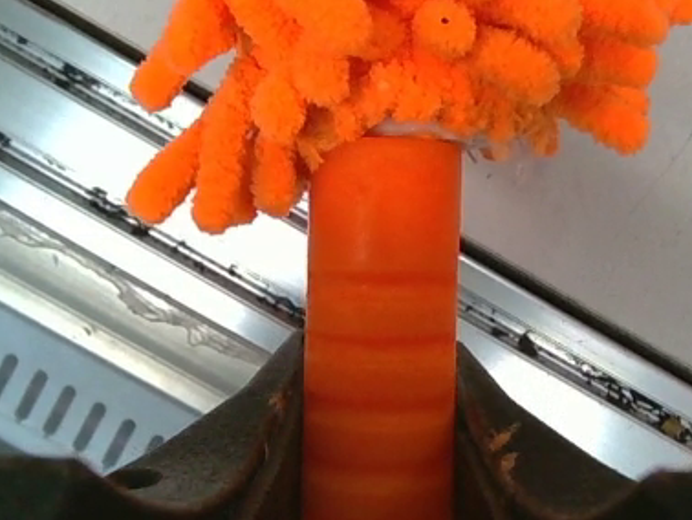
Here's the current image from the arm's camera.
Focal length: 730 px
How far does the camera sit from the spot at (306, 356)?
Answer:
118 mm
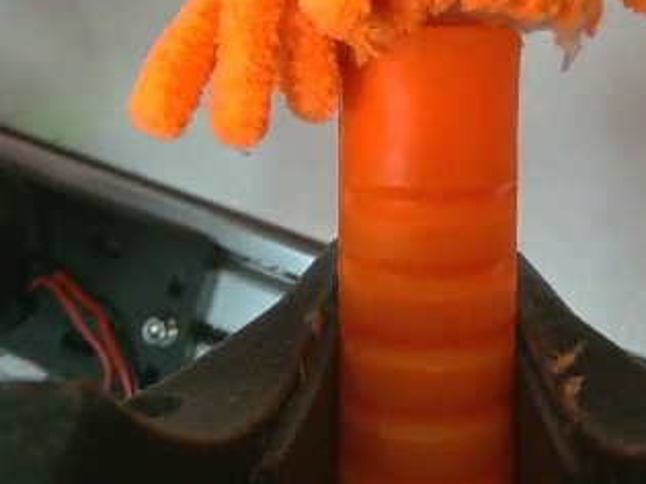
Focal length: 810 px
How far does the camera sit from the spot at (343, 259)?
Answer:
108 mm
